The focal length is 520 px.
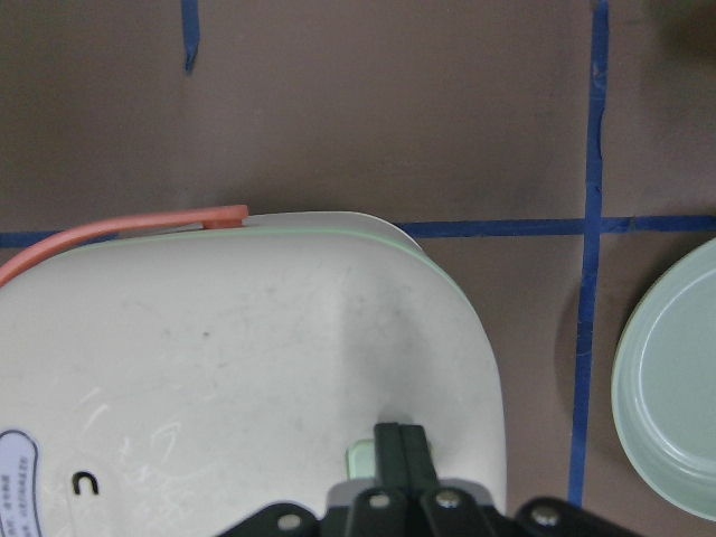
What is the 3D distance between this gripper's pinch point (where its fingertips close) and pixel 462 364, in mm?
35

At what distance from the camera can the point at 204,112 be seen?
0.318 meters

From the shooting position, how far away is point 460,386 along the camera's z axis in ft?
0.518

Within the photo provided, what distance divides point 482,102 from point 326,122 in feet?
0.315

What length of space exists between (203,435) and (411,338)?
0.225 feet

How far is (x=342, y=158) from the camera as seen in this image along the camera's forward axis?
32.1 cm

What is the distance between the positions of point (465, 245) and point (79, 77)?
0.260 m

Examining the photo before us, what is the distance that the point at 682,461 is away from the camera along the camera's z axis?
34.2 centimetres

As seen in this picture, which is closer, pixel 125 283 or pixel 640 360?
pixel 125 283

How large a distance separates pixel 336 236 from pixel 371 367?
0.042m

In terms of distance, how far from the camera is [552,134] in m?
0.317

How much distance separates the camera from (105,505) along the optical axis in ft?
0.522

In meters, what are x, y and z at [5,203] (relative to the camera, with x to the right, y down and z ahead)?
(-0.231, -0.040, 0.330)

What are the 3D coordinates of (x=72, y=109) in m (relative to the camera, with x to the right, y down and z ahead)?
(-0.181, -0.096, 0.319)

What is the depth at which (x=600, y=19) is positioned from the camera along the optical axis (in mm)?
304

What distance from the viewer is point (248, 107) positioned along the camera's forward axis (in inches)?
12.48

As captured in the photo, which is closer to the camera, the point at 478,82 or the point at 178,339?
the point at 178,339

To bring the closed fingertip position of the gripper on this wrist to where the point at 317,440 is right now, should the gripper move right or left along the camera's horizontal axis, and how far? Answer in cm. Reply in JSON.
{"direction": "left", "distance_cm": 2.5}

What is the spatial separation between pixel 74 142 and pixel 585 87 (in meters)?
0.316

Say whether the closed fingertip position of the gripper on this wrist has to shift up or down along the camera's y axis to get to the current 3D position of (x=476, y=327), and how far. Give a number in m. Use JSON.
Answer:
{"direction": "up", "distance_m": 0.040}

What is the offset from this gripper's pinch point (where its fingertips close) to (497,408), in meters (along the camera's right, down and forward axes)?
(0.032, -0.013, 0.008)

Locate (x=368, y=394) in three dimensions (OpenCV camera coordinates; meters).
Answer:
(0.001, 0.038, 0.153)

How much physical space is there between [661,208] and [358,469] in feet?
0.885

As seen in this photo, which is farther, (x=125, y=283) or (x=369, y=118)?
(x=369, y=118)

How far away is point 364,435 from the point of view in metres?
0.155
